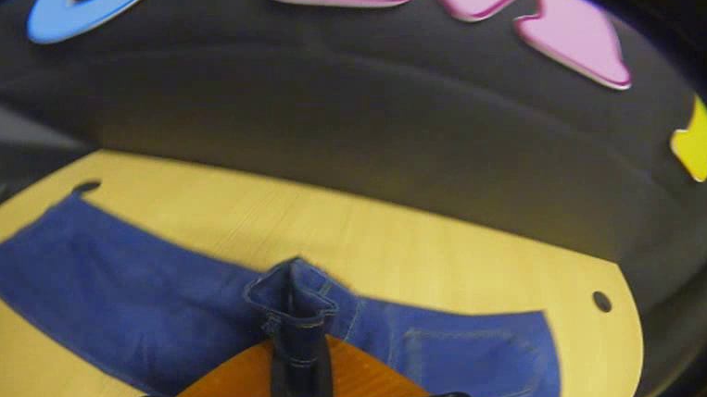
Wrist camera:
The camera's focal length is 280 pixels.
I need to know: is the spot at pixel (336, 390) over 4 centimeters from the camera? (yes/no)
Yes

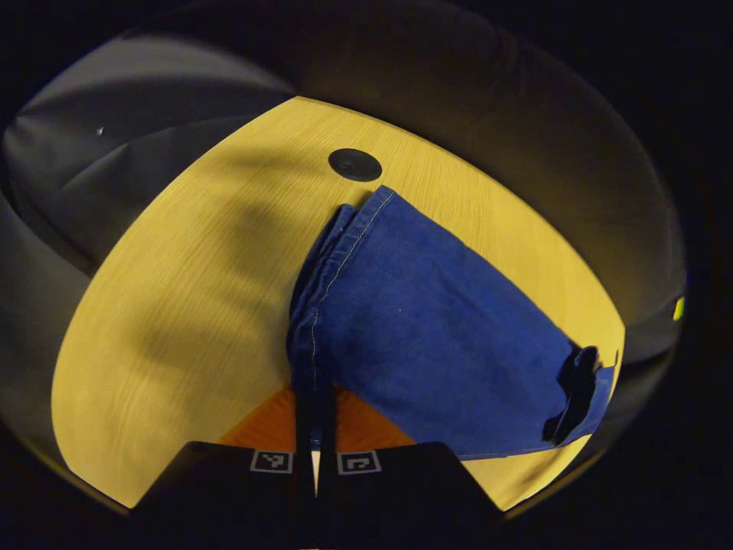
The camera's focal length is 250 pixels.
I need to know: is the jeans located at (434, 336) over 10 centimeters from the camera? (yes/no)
Yes

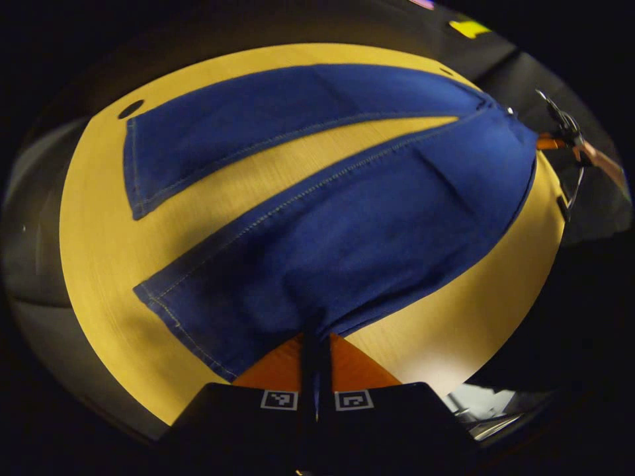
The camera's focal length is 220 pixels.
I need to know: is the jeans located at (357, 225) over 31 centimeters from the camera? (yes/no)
No

